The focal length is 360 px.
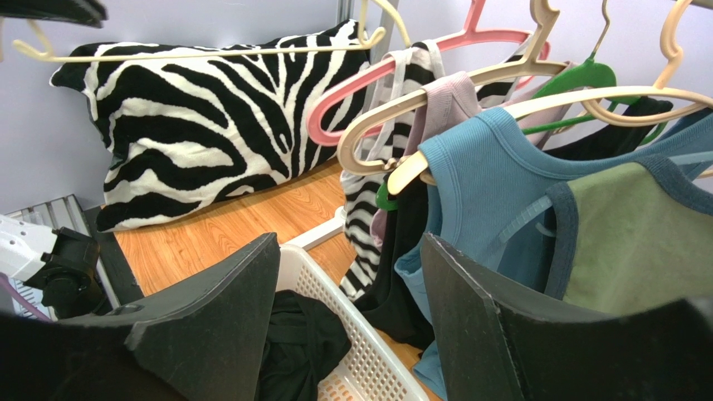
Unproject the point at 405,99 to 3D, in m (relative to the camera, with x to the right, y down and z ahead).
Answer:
(0.047, -0.088, 0.317)

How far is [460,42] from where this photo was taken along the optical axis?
41.8 centimetres

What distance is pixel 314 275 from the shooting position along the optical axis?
0.573m

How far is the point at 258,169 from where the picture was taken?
78.2cm

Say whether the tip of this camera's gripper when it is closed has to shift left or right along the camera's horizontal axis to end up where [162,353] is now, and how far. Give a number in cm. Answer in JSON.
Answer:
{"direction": "left", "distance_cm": 3.1}

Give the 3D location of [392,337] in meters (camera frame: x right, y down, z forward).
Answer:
(0.066, 0.222, 0.575)

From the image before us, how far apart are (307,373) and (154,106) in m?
0.542

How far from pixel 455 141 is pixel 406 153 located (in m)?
0.079

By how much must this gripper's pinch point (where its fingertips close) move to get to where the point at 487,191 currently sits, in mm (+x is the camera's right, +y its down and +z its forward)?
(122, -24, 171)

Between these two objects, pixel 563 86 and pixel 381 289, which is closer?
pixel 563 86

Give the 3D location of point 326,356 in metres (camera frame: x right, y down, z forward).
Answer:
(-0.037, 0.225, 0.512)

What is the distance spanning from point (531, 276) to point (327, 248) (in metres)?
0.428

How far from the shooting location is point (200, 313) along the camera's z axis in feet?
0.240

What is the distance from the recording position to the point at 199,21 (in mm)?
750

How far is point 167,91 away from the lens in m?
0.662

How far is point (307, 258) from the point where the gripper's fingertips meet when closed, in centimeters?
45.1

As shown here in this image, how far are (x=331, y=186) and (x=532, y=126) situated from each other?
589mm

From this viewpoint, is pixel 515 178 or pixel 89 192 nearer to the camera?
pixel 515 178

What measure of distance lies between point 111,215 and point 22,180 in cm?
19.0

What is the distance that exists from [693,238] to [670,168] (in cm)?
6.8

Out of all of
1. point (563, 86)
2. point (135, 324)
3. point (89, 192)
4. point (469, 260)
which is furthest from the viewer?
point (89, 192)

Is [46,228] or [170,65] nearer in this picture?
[46,228]

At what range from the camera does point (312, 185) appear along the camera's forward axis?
35.00 inches

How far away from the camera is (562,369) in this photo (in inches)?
2.14

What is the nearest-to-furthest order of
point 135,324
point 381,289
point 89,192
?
point 135,324, point 381,289, point 89,192

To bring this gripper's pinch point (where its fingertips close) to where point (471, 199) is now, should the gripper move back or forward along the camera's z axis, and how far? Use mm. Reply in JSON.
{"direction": "forward", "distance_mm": 177}

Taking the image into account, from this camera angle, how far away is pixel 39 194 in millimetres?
746
